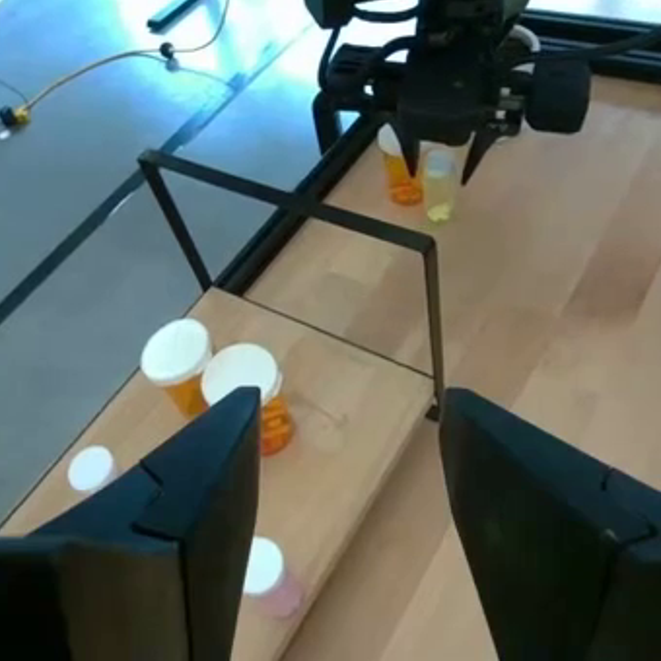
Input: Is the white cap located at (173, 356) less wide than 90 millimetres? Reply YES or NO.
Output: YES
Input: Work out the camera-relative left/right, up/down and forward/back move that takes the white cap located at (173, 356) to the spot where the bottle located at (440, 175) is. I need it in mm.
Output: 195 right / 142 up / 151 forward
